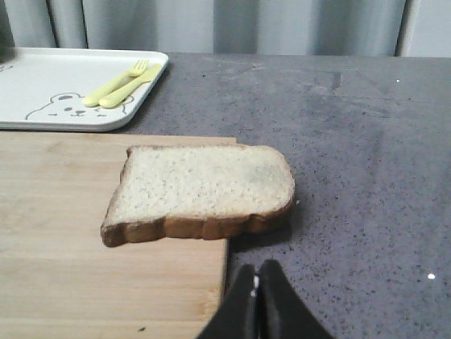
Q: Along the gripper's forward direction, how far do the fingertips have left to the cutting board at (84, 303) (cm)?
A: About 9.5 centimeters
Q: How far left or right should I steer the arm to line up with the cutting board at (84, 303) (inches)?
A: Left 4.0 inches
